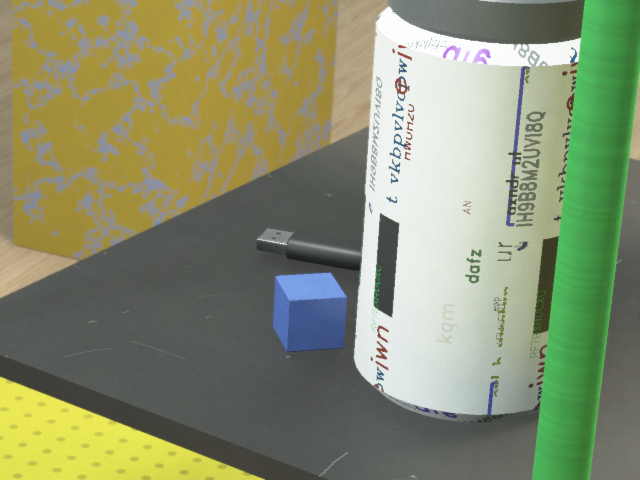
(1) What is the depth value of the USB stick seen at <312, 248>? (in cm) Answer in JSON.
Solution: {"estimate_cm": 71.6}
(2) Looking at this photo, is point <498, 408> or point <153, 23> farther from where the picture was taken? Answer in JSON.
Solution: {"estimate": "point <153, 23>"}
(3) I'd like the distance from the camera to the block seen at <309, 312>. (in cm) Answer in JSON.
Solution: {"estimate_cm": 64.6}
